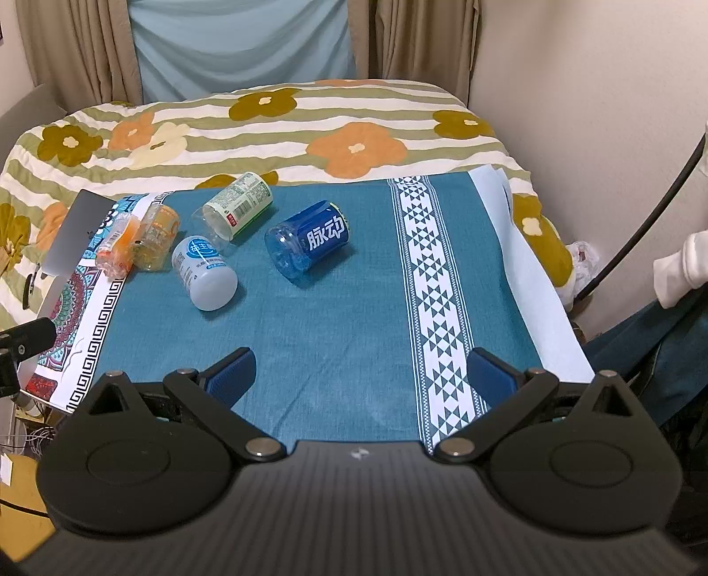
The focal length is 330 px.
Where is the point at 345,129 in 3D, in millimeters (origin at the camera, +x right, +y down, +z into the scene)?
(-40, -441, 963)

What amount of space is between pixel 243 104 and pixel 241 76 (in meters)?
0.496

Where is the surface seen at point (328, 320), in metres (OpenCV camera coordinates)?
(-0.033, 0.054, 0.362)

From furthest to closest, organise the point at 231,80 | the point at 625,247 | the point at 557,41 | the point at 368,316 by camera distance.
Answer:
the point at 231,80, the point at 557,41, the point at 625,247, the point at 368,316

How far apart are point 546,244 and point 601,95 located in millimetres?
471

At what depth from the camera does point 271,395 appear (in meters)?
0.306

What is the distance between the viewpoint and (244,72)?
1360 mm

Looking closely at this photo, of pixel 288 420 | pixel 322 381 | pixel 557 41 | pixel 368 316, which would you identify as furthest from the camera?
pixel 557 41

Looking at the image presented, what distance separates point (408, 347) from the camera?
34.1cm

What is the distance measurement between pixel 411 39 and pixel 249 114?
0.828 m

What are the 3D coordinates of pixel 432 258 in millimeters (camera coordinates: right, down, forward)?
(94, -17, 417)

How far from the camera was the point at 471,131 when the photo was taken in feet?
3.107

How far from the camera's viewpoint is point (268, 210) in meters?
0.472

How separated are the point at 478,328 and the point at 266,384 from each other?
238mm

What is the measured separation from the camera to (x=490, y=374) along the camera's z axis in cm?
10.9

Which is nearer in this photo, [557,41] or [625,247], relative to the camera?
[625,247]

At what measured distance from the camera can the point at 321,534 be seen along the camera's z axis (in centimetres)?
3.6

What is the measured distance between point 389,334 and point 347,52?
1.542 meters

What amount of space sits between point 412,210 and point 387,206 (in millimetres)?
37

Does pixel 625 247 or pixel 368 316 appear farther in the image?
pixel 625 247

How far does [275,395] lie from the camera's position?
0.305 m

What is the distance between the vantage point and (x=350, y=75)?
1.476 meters
